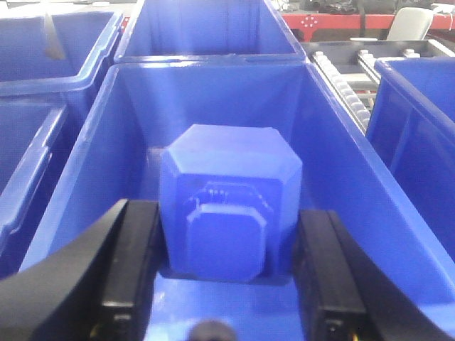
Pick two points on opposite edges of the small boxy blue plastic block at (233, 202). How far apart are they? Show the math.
Physical span ~ 4.1 cm
Opposite edges: (160, 199), (298, 206)
Apparent span = sqrt((298 - 160)**2 + (206 - 199)**2) = 138 px
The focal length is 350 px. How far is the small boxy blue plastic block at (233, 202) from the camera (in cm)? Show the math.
Depth = focal length * physical span / apparent span = 350 * 4.1 / 138 = 10.4 cm
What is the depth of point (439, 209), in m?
0.493
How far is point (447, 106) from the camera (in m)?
0.680
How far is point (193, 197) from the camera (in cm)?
9.7
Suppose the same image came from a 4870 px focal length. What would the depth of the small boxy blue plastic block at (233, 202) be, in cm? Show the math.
Depth = focal length * physical span / apparent span = 4870 * 4.1 / 138 = 144.7 cm
